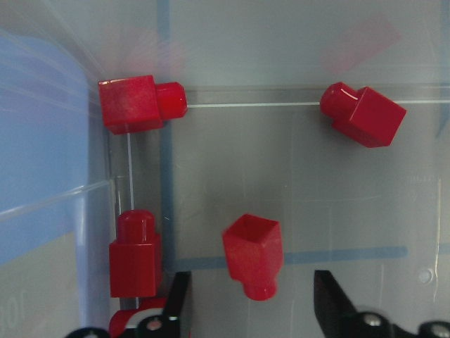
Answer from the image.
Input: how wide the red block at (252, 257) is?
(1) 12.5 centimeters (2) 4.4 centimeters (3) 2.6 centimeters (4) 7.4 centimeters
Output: 2
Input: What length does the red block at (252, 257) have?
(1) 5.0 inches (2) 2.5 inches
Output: 2
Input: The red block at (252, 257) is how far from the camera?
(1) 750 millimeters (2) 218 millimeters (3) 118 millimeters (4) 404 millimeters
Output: 2
